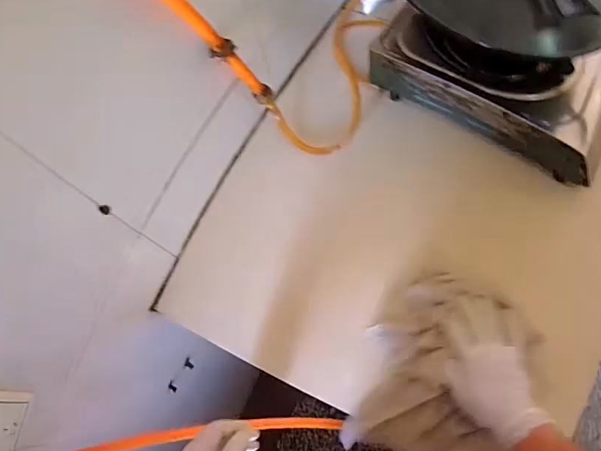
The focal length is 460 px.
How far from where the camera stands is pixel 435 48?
59.2 cm

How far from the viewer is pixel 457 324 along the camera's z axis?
1.753 ft

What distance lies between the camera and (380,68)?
0.627 m

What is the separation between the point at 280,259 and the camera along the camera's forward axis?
0.598 meters

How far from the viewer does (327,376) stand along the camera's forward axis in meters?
0.551

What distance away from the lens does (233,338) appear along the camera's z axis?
1.919ft

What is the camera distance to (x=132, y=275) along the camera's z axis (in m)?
0.558

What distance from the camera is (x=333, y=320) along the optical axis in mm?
565

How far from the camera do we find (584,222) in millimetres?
553
